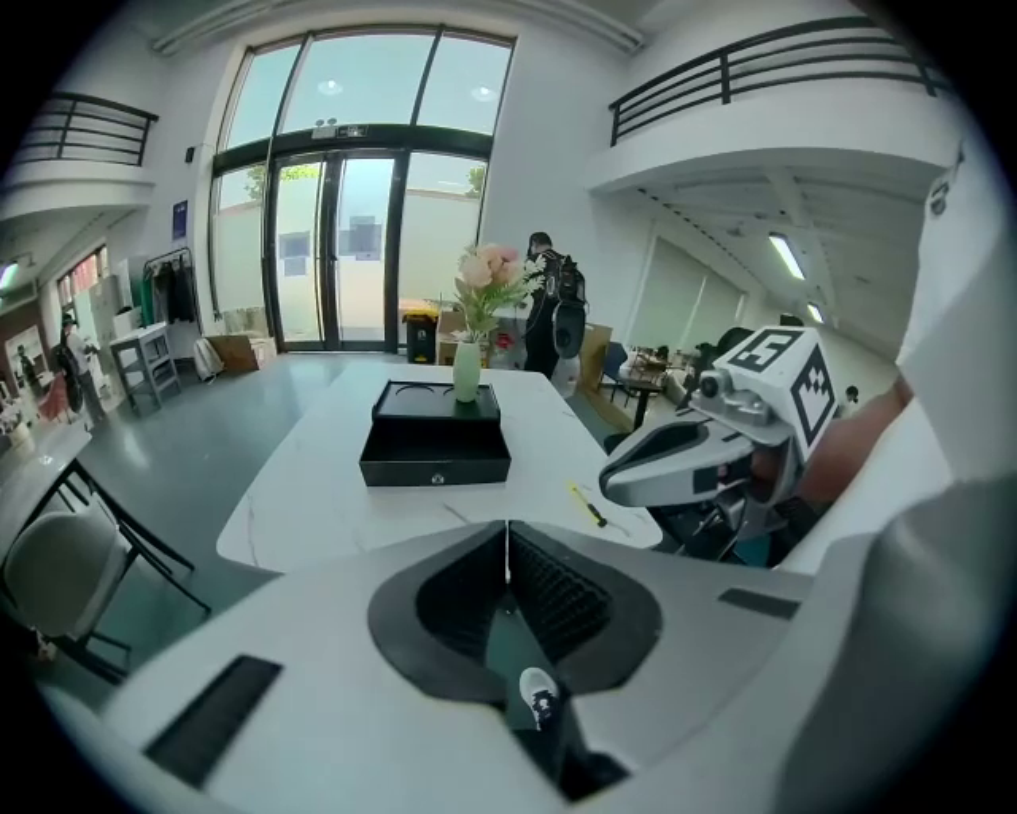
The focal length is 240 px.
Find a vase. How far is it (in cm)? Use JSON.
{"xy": [467, 352], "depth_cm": 45.5}
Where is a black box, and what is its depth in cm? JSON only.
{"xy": [425, 439], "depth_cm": 45.1}
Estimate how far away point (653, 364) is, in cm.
381.2
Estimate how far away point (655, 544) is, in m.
0.331
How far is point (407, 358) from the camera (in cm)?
289.2
